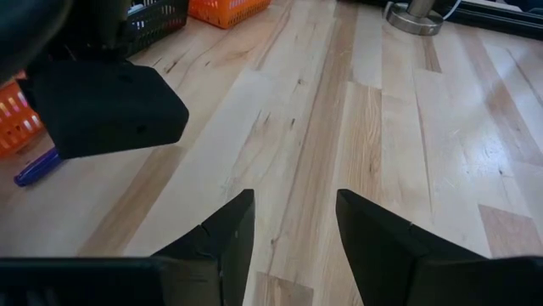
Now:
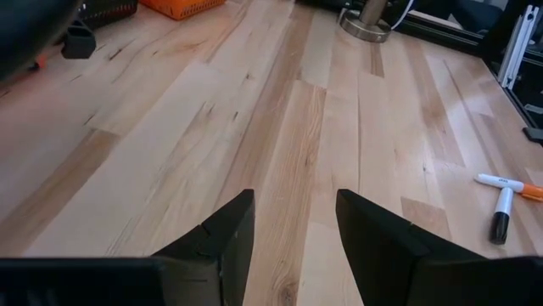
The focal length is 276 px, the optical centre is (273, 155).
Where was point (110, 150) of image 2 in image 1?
[177, 163]
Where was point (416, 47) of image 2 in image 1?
[472, 36]
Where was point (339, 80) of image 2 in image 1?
[393, 79]
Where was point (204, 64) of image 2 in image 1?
[255, 71]
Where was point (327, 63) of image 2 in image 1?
[379, 61]
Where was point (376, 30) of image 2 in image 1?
[426, 22]
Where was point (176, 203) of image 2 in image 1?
hidden
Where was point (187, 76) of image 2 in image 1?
[241, 85]
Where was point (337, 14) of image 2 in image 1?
[382, 9]
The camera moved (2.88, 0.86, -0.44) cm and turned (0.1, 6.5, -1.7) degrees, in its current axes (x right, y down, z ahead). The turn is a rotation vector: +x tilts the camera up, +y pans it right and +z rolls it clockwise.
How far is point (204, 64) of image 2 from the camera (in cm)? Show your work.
In image 1: (255, 71)
Lens distortion: small
Without the rotation = (255, 71) rotated by (-0.1, -6.5, 1.7) degrees = (226, 69)
Disparity in x = 226 - 204 = 22 px
Pixels from centre = 226 - 273 = -47 px
Depth = (focal length × move right - pixels from centre × move ahead) / disparity = (276 × 2.88 - (-47) × (-0.44)) / 22 = (794.88 - 20.68) / 22 = 774.2 / 22 = 35.2 cm
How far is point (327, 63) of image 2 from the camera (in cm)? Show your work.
In image 1: (379, 61)
Lens distortion: small
Without the rotation = (379, 61) rotated by (-0.1, -6.5, 1.7) degrees = (347, 68)
Disparity in x = 347 - 327 = 20 px
Pixels from centre = 347 - 273 = 74 px
Depth = (focal length × move right - pixels from centre × move ahead) / disparity = (276 × 2.88 - 74 × (-0.44)) / 20 = (794.88 - (-32.56)) / 20 = 827.44 / 20 = 41.4 cm
